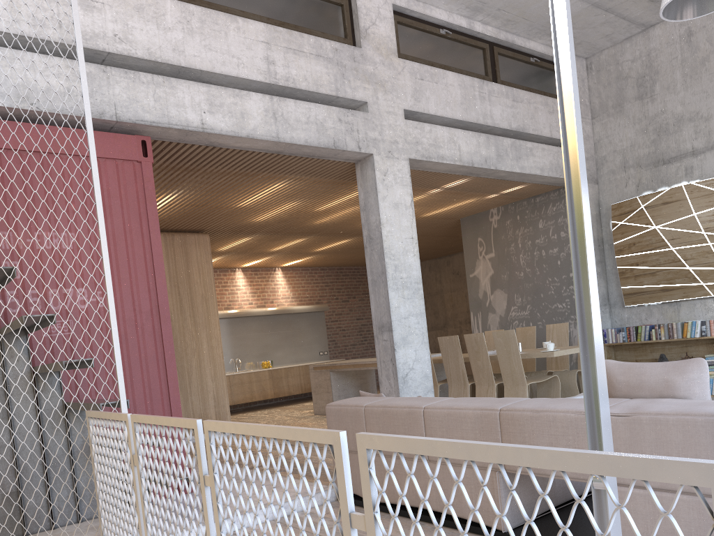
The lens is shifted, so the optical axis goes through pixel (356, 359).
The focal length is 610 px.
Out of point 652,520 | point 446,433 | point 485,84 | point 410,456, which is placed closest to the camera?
point 652,520

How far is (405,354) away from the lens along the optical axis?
6798 mm

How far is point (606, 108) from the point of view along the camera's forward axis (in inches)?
359

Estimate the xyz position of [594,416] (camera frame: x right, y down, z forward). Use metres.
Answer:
(0.89, 0.21, 2.29)

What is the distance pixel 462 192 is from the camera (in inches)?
354

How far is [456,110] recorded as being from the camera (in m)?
7.48

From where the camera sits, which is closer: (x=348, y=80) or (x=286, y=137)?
(x=286, y=137)

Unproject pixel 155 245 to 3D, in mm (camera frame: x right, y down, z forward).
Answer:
(-1731, -984, 5244)

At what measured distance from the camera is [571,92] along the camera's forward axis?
7.38ft

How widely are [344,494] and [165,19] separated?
5.16 meters

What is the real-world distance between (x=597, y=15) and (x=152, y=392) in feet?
24.2

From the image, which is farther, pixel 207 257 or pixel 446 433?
pixel 207 257

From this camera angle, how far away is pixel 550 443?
3208 mm

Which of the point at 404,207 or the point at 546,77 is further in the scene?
the point at 546,77

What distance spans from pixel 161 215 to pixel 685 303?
24.1 ft

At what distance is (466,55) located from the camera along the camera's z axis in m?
7.80

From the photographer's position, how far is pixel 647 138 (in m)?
8.69

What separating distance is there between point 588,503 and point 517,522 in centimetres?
63

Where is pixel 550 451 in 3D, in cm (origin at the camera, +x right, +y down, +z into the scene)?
(36, 17, 113)

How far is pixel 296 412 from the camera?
12.1 metres

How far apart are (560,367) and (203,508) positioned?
23.2 ft

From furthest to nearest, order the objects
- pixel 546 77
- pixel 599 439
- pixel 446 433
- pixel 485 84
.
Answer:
pixel 546 77 > pixel 485 84 > pixel 446 433 > pixel 599 439

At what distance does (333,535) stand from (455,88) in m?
7.01
